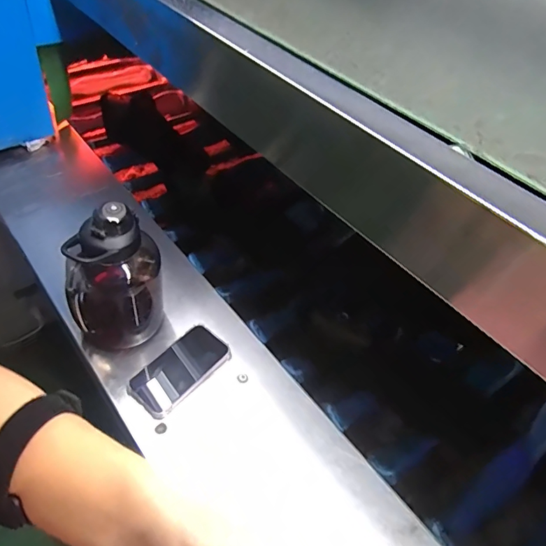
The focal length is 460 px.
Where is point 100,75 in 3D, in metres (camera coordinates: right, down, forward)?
(-0.557, -0.633, 1.412)

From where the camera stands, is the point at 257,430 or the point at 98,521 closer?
the point at 98,521

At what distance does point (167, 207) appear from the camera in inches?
40.24

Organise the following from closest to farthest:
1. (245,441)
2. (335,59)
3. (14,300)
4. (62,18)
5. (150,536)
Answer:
(150,536) < (335,59) < (245,441) < (62,18) < (14,300)

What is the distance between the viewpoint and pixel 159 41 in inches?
23.71

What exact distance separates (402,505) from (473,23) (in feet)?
2.072

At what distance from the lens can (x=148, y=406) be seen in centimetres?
62.8

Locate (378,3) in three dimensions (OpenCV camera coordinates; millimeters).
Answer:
(151, -393, 680)

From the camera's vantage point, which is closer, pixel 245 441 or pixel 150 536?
pixel 150 536

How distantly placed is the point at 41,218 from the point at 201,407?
536mm

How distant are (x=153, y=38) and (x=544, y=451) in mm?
818

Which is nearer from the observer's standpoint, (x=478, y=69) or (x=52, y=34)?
(x=478, y=69)

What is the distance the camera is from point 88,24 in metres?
0.881

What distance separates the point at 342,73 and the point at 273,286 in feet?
1.755

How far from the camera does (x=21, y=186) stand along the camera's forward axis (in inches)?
36.96

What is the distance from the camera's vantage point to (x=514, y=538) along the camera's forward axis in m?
0.701

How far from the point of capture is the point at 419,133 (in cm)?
39.5

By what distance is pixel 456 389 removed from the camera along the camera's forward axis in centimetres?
76.8

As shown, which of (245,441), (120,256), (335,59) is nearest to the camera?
(335,59)

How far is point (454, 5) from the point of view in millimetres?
677

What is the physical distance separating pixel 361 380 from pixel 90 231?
429 mm

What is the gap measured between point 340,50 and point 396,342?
0.388 meters

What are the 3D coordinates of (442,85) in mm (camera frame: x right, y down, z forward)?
(169, -190, 480)
